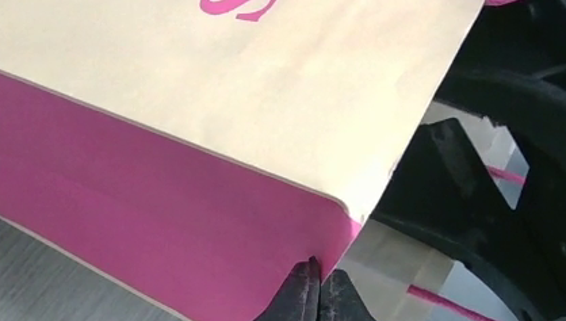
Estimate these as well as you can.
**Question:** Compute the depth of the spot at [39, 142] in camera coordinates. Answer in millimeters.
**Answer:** 181 mm.

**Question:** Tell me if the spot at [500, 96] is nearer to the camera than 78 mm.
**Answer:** Nope.

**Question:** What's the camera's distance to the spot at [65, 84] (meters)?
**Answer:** 0.155 m.

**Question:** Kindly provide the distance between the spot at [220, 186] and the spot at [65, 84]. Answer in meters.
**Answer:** 0.050 m.

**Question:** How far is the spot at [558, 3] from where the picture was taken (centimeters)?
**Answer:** 15.2 cm.

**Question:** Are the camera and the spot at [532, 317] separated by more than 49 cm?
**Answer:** Nope.

